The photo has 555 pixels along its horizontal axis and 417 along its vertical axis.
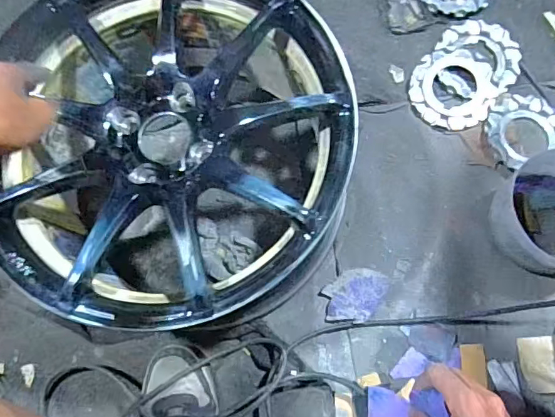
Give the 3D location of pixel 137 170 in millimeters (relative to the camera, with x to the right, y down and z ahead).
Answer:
(-158, -41, 541)

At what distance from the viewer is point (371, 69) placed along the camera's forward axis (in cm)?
76.0

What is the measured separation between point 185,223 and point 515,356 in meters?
0.495

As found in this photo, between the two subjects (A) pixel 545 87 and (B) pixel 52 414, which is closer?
(B) pixel 52 414

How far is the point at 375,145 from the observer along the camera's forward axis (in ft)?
2.371

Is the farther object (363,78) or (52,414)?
(363,78)

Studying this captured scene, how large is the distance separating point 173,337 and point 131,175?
0.260 m

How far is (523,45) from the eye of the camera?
75.7cm

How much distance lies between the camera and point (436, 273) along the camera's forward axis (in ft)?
2.218

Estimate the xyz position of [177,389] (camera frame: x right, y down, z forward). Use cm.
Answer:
(-13.2, 24.3, 61.4)

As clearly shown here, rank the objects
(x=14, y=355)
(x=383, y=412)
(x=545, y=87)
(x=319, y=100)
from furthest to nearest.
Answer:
(x=545, y=87), (x=14, y=355), (x=383, y=412), (x=319, y=100)

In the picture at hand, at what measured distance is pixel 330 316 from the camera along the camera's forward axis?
66.6cm

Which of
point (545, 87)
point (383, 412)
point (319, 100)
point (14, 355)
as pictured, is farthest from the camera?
point (545, 87)

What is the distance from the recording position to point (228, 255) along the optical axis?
0.671 m

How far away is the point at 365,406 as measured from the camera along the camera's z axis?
0.603 metres

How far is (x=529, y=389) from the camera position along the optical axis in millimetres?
625

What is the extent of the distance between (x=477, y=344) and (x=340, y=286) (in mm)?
211

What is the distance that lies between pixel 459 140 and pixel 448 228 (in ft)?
0.463

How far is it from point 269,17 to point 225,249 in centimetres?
31.3

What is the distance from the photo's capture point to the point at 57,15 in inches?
22.68

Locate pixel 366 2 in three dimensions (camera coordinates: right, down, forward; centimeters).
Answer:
(15.0, -34.2, 79.5)

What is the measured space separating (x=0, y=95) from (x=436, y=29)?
2.135 ft
